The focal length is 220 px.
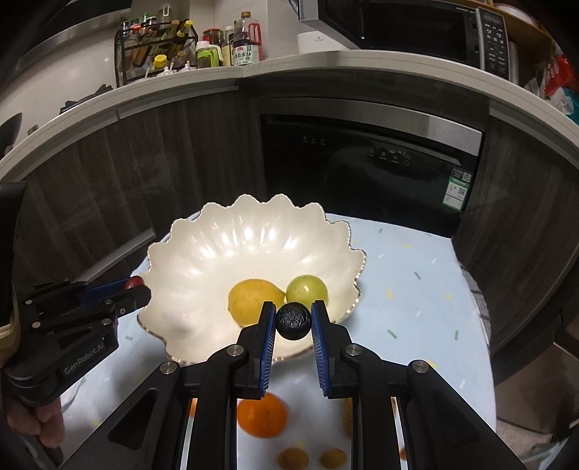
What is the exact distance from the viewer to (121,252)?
0.470 metres

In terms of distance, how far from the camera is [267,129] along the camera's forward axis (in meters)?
0.592

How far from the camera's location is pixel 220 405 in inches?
1.91

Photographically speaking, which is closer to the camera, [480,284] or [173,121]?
[480,284]

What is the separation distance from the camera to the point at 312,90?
432mm

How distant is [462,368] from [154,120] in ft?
2.403

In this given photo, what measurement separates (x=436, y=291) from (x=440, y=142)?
0.277 m

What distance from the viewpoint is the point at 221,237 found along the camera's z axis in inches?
13.57

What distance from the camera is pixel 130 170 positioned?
0.407m

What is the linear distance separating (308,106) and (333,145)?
0.121 metres

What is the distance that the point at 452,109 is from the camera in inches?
10.35

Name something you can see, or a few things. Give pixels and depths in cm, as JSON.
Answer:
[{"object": "bowl", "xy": [203, 253], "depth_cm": 32.8}, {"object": "orange", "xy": [262, 414], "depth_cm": 14.8}, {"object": "small black wrinkled ball-shaped fruit", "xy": [294, 321], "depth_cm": 11.0}]

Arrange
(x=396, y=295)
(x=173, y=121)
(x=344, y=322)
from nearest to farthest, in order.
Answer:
(x=344, y=322), (x=396, y=295), (x=173, y=121)

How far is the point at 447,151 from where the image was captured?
12.52 inches

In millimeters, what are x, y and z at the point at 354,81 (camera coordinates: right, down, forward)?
(129, -353, 358)

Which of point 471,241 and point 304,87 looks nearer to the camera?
point 471,241

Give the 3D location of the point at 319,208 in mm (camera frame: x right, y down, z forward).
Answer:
(40, -60, 324)

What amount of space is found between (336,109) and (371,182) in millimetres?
191
